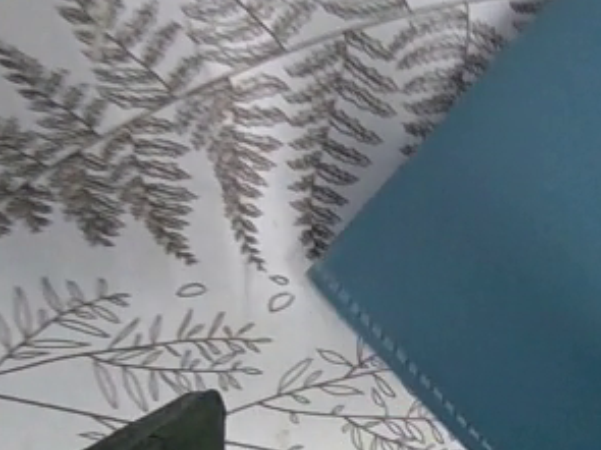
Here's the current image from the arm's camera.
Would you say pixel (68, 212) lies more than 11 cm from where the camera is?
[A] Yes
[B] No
[A]
